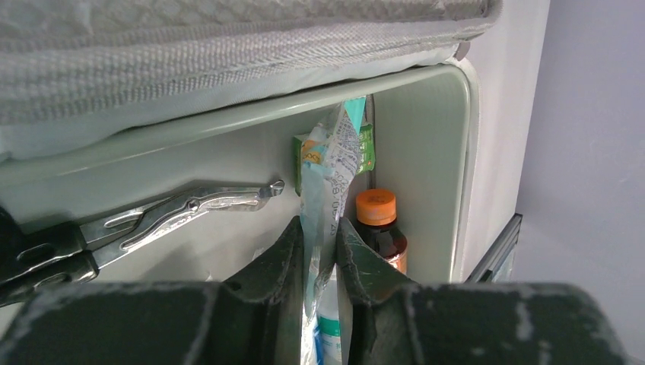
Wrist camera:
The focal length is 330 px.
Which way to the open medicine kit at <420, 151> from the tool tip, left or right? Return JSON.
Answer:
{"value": "right"}
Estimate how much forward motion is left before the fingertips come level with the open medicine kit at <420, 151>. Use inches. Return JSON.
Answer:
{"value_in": 3.1}
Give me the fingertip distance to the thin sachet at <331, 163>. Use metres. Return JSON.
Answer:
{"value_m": 0.042}
